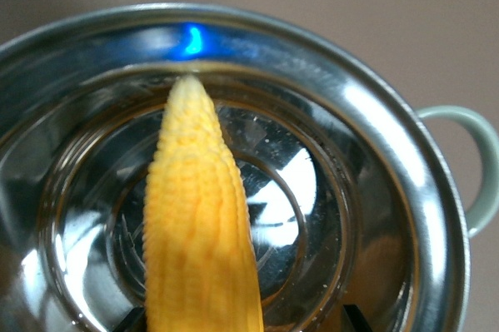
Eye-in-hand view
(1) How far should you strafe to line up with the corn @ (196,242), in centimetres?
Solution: 2.0cm to the left, approximately.
